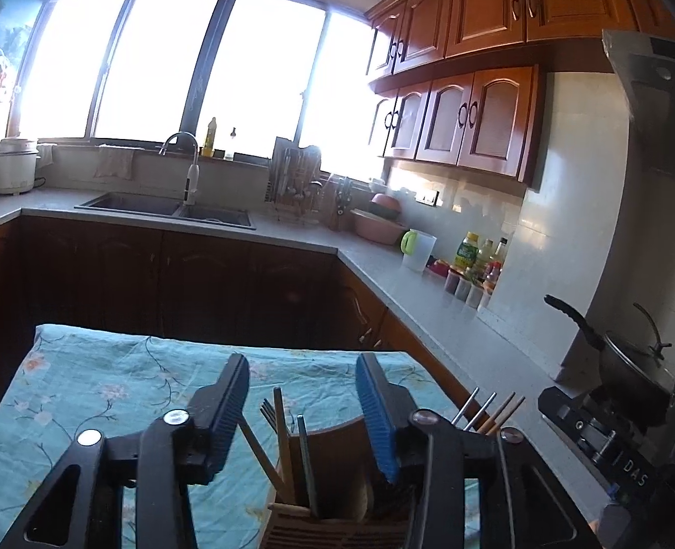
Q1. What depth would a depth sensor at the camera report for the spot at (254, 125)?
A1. approx. 1.64 meters

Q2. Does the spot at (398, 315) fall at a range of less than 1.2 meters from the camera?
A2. yep

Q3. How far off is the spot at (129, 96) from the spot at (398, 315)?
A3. approx. 1.90 meters

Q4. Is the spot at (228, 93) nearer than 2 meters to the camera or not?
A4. yep

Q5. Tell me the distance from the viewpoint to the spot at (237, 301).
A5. approx. 1.24 meters

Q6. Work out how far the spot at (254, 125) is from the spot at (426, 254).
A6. approx. 1.24 meters

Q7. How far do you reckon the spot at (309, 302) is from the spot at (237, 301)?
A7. approx. 0.32 meters

